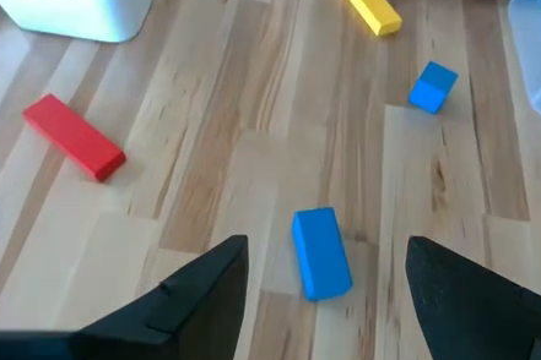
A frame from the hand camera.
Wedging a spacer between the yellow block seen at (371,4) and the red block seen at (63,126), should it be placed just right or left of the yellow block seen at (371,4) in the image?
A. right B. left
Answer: B
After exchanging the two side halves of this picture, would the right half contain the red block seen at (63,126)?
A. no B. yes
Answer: B
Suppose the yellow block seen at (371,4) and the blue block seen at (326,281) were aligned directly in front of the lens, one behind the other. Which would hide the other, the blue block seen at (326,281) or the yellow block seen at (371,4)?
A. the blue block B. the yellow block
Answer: A
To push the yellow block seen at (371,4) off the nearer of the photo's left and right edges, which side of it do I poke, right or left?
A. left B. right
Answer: A
